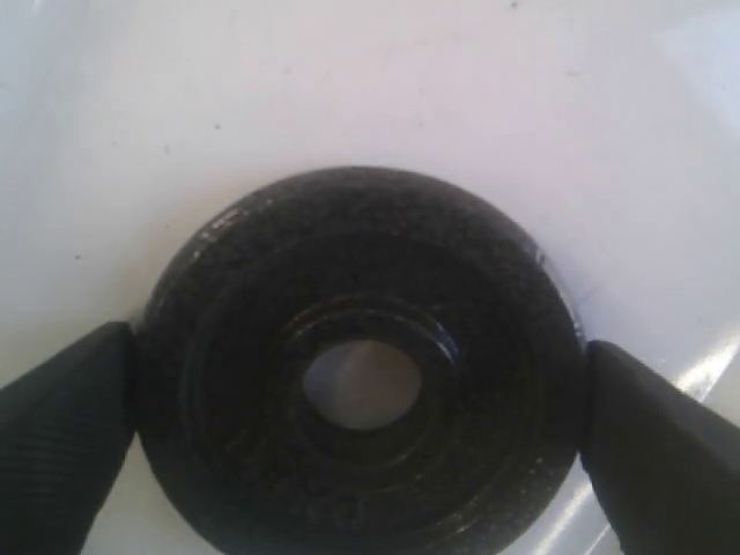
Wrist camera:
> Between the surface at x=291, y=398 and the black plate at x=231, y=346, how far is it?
approximately 1.6 centimeters
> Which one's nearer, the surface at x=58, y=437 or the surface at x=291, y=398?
the surface at x=58, y=437
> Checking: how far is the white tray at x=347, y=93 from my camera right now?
approximately 10.5 centimeters
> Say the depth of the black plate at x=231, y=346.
approximately 11.2 centimeters
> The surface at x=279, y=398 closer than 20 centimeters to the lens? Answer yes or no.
yes
